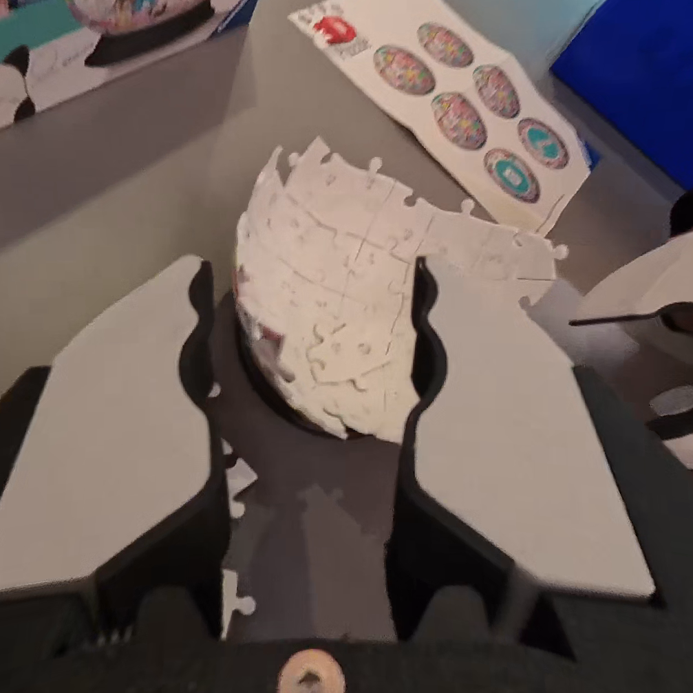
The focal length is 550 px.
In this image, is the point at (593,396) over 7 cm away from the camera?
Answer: Yes.
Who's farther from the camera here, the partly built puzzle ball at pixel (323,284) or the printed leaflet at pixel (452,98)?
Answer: The printed leaflet.
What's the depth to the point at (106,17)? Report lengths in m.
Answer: 0.21 m.
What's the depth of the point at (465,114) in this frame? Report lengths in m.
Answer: 0.37 m.
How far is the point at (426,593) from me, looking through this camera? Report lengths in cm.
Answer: 23 cm.
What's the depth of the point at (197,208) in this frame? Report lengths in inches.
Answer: 10 in.
